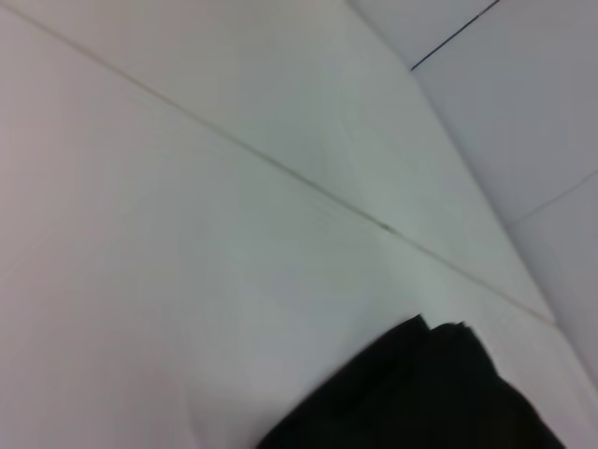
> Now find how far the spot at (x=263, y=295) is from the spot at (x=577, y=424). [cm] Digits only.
49
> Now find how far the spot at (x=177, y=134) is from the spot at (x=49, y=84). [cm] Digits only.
8
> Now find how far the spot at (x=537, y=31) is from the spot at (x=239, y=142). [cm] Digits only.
83
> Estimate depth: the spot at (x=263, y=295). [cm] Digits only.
29
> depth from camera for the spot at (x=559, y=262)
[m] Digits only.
0.88
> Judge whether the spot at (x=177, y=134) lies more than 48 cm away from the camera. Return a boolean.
False
